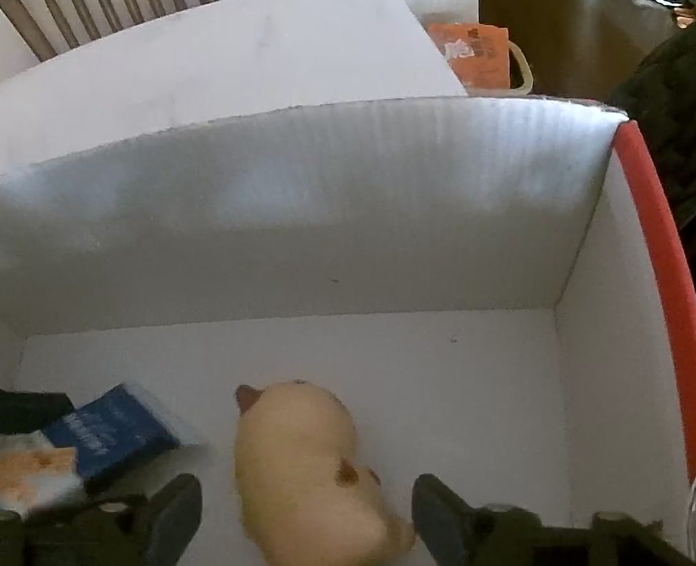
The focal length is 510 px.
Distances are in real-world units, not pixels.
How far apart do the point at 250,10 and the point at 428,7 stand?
2.787 ft

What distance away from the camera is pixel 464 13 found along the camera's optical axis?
3.620 ft

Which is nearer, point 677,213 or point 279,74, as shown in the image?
point 279,74

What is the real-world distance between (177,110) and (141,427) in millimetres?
233

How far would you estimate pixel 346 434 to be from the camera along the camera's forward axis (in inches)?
6.45

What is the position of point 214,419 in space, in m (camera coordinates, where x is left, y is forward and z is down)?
(0.056, 0.205, 0.056)

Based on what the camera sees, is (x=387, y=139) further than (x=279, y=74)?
No

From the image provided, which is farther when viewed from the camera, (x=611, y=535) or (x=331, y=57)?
(x=331, y=57)

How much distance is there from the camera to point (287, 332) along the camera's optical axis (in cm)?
22.2

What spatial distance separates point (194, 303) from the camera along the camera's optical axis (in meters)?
0.217

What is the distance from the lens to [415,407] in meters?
0.197

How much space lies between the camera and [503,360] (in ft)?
0.662

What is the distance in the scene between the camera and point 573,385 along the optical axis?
0.180m

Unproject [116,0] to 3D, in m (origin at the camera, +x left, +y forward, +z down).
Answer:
(0.484, 0.929, -0.646)

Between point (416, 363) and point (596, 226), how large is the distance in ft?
0.302

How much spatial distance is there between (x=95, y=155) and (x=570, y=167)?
0.144 meters

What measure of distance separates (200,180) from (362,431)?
0.111 m

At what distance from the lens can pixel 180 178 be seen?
155 millimetres

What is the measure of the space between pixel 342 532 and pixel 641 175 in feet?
0.417

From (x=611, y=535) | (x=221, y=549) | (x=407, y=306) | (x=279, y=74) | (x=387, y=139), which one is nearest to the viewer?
(x=611, y=535)

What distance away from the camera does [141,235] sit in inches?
6.96

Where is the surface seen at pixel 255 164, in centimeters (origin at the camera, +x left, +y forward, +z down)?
(2.7, 15.1, -3.6)

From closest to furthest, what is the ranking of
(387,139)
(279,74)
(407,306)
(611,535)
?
(611,535), (387,139), (407,306), (279,74)
